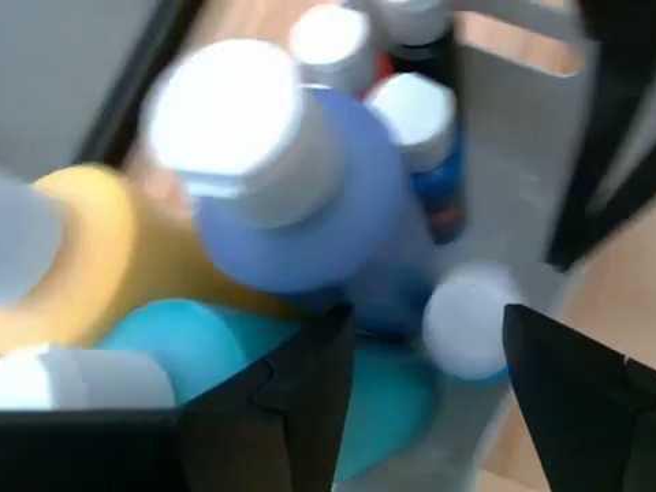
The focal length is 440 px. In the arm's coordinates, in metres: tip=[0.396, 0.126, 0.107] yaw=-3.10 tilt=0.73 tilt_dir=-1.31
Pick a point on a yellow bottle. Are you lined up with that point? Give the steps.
Yellow bottle: at (81, 274)
Where the gripper would land if it went straight down: (438, 336)
Offset right in the picture ≈ -0.067 m
Offset up in the picture ≈ 0.006 m
Picture right, in the arm's axes = (cos(yaw), sin(yaw)) = (cos(-3.10), sin(-3.10)) = (-0.999, -0.042)
Picture up, in the arm's axes = (-sin(yaw), cos(yaw)) = (0.042, -0.999)
Move = offset right * picture right + offset up * picture up = -0.067 * (-0.999, -0.042) + 0.006 * (0.042, -0.999) = (0.067, -0.003) m
New position = tip + move = (0.396, 0.126) + (0.067, -0.003) = (0.463, 0.123) m
Length of the move = sqrt(0.067^2 + (-0.003)^2) = 0.067 m
Lined up (within 0.02 m)? 0.067 >= 0.02, so no
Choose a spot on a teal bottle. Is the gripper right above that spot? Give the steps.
Teal bottle: at (185, 347)
Where the gripper would land if it went straight down: (438, 336)
Offset right in the picture ≈ -0.044 m
Offset up in the picture ≈ -0.008 m
Picture right, in the arm's axes = (cos(yaw), sin(yaw)) = (cos(-3.10), sin(-3.10)) = (-0.999, -0.042)
Picture up, in the arm's axes = (-sin(yaw), cos(yaw)) = (0.042, -0.999)
Move = offset right * picture right + offset up * picture up = -0.044 * (-0.999, -0.042) + (-0.008) * (0.042, -0.999) = (0.044, 0.010) m
New position = tip + move = (0.396, 0.126) + (0.044, 0.010) = (0.440, 0.136) m
Length of the move = sqrt(0.044^2 + 0.010^2) = 0.045 m
Lined up (within 0.02 m)? 0.045 >= 0.02, so no
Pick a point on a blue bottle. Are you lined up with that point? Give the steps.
Blue bottle: at (334, 205)
Where the gripper would land if it went straight down: (438, 336)
Offset right in the picture ≈ -0.015 m
Offset up in the picture ≈ 0.018 m
Picture right, in the arm's axes = (cos(yaw), sin(yaw)) = (cos(-3.10), sin(-3.10)) = (-0.999, -0.042)
Picture up, in the arm's axes = (-sin(yaw), cos(yaw)) = (0.042, -0.999)
Move = offset right * picture right + offset up * picture up = -0.015 * (-0.999, -0.042) + 0.018 * (0.042, -0.999) = (0.016, -0.017) m
New position = tip + move = (0.396, 0.126) + (0.016, -0.017) = (0.412, 0.109) m
Length of the move = sqrt(0.016^2 + (-0.017)^2) = 0.023 m
Lined up (within 0.02 m)? 0.023 >= 0.02, so no
